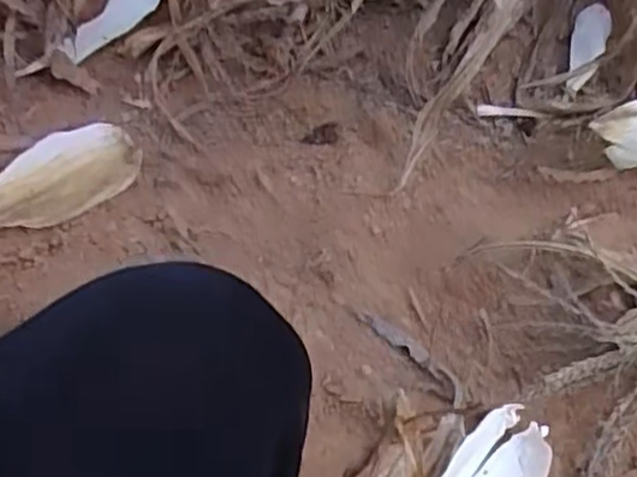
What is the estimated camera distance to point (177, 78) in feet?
3.46

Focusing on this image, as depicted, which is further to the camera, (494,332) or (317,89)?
(317,89)

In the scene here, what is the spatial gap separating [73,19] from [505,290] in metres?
0.64

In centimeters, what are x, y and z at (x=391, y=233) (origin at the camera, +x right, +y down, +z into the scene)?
(7.9, -0.4, 84.3)

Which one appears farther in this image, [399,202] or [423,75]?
[423,75]

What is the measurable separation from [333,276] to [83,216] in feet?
0.98

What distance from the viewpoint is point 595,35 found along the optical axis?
1.11 meters

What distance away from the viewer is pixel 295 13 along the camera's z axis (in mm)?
1051

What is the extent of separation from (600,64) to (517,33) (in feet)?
0.40

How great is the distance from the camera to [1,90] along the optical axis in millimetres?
1053

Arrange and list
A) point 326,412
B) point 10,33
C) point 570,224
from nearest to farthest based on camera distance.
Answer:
1. point 326,412
2. point 570,224
3. point 10,33

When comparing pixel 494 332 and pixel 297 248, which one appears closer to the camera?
pixel 494 332

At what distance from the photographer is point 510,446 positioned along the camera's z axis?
68.3cm

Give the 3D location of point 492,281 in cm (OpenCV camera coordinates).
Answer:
(17.9, 4.5, 79.4)

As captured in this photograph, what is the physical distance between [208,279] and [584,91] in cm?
82.9

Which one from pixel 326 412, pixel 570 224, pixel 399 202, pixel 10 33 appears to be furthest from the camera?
pixel 10 33

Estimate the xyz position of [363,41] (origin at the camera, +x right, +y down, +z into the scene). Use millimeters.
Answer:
(66, -275, 1123)

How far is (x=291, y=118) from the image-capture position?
1045 mm

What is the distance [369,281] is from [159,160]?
1.158 ft

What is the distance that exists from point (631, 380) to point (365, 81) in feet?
1.82

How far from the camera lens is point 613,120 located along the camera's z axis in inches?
34.57

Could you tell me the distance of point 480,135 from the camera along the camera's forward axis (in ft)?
3.29

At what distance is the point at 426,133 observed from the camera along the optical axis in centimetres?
91.9
